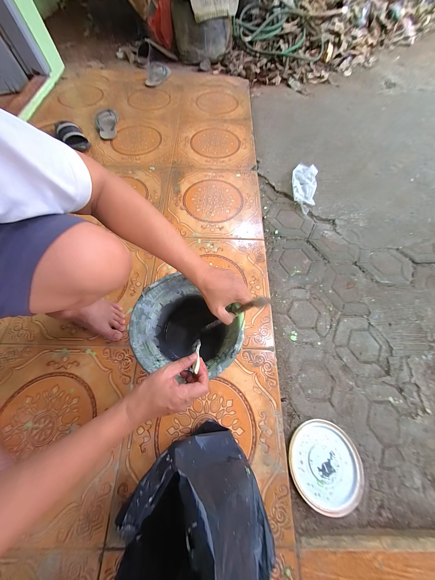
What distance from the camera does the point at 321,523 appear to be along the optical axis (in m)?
0.421

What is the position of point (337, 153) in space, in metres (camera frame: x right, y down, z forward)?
(0.610, -0.691, 0.935)

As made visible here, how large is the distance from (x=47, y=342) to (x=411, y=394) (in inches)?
41.63

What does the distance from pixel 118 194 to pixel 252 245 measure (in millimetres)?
500

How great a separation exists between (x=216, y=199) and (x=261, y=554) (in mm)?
962

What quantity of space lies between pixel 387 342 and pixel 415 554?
0.459 metres

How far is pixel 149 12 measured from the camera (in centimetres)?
134.0

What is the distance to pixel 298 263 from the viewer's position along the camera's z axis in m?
0.695

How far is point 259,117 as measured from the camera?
107.4 centimetres

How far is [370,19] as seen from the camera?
58.10 inches

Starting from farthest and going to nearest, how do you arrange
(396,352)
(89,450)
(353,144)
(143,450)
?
(353,144), (396,352), (143,450), (89,450)

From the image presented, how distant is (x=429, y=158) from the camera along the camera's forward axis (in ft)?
3.129

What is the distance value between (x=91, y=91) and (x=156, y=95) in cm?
38.4

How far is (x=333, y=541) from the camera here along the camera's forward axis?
398mm

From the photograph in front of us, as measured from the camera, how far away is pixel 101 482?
1.380ft

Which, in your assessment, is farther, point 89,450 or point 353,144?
point 353,144

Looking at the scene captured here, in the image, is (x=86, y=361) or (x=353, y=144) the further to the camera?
(x=353, y=144)

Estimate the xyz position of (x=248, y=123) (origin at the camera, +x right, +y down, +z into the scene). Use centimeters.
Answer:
(17.1, -92.3, 102.1)

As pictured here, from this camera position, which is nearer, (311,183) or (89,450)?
(89,450)

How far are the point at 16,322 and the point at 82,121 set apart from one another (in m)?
1.109

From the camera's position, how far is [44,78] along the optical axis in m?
1.112

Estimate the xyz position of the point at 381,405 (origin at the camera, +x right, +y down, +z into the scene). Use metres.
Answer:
(0.462, 0.326, 0.519)

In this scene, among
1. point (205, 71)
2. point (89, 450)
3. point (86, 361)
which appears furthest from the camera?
point (205, 71)
